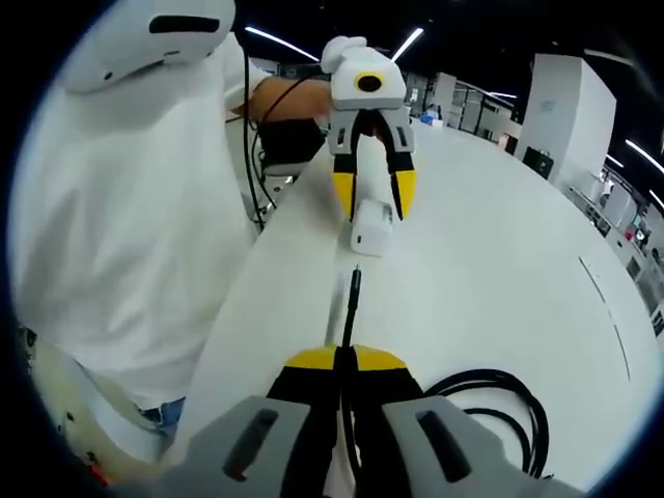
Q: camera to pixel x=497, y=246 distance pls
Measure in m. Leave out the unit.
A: 0.243
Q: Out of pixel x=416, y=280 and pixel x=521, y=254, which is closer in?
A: pixel x=416, y=280
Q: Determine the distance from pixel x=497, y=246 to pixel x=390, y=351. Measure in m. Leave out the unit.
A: 0.218
